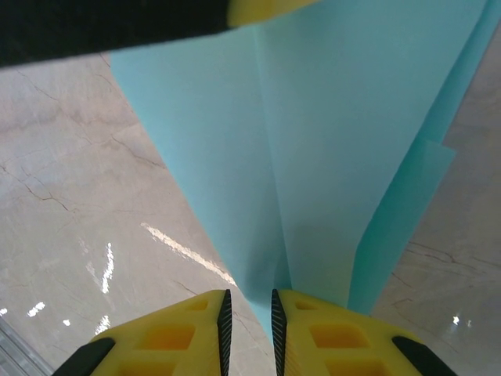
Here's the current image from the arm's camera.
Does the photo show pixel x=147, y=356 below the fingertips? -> Yes.
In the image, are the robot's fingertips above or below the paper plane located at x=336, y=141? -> Below.
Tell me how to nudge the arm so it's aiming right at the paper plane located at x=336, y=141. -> Right by 2.0 cm; up by 5.0 cm.
